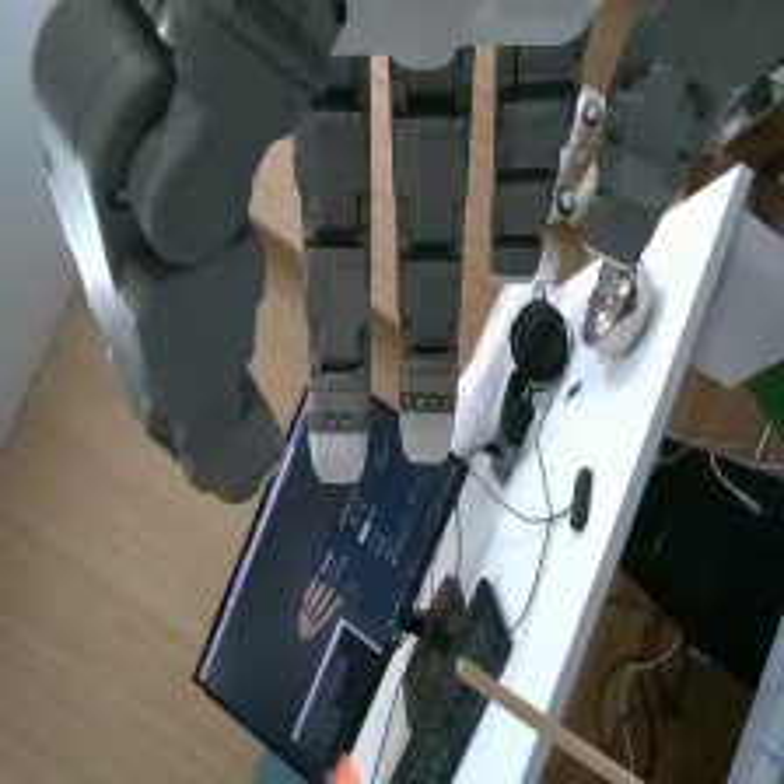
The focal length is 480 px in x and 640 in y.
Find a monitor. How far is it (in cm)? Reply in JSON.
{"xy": [323, 582], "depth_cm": 89.7}
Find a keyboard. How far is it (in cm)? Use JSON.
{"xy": [435, 747], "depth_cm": 71.1}
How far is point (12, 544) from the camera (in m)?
2.449
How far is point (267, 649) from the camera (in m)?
0.907
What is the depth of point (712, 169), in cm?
165.5
